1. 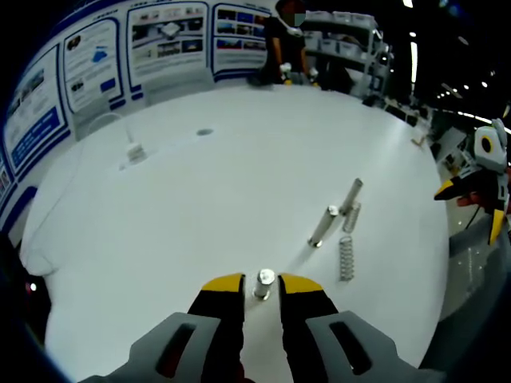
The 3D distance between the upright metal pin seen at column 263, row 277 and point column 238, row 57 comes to 99.0 inches.
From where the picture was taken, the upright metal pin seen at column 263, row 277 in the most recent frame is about 3.9 inches away.
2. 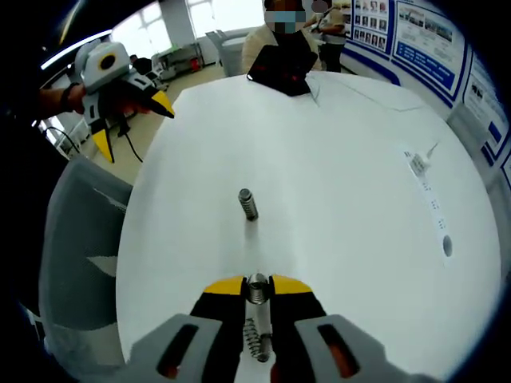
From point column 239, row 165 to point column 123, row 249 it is 9.9 inches.
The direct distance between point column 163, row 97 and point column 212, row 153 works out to 5.4 inches.
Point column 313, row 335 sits 1.8 inches from the camera.
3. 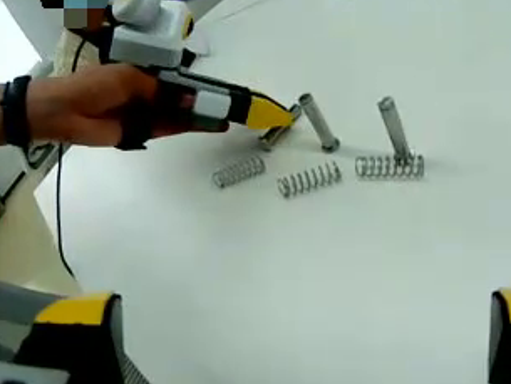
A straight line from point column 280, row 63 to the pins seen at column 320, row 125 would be 8.3 inches long.
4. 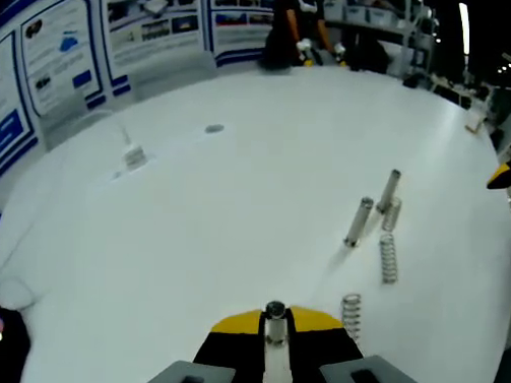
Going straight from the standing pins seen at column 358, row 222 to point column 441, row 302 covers 4.9 inches.
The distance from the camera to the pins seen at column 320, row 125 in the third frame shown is 11.0 inches.
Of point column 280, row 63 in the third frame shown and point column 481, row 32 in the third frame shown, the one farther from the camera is point column 280, row 63 in the third frame shown.
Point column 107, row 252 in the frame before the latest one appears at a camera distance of 14.8 inches.
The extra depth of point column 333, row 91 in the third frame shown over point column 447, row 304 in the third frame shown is 7.1 inches.
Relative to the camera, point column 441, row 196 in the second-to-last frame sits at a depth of 8.4 inches.
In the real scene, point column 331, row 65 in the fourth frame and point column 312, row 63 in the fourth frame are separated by 9.3 inches, point to point.
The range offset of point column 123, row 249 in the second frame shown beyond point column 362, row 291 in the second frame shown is 2.2 inches.
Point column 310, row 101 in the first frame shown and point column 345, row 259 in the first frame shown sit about 30.7 inches from each other.
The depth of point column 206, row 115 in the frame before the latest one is 12.2 inches.
